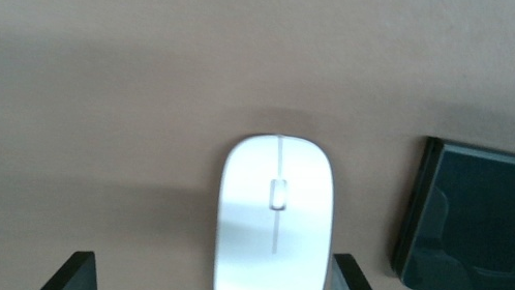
The lateral offset of the white mouse at pixel (273,232) from the gripper fingertips is 2.7 cm right.
Viewed through the wrist-mounted camera, the white mouse at pixel (273,232) is displaced vertically from the gripper's boresight by 0.8 cm up.
Horizontally, the black phone at pixel (479,221) is offset from the gripper to the right.
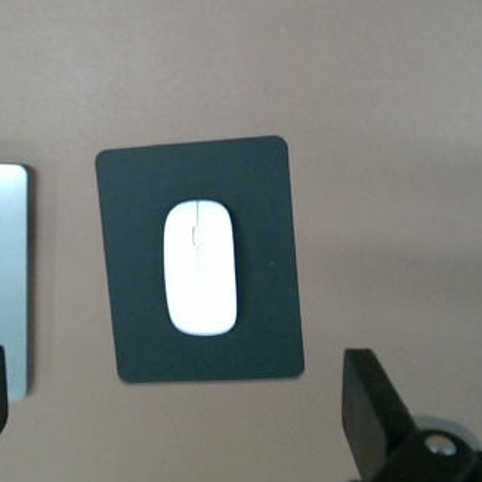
The lateral offset of the mouse from the gripper fingertips is 0.3 cm right.
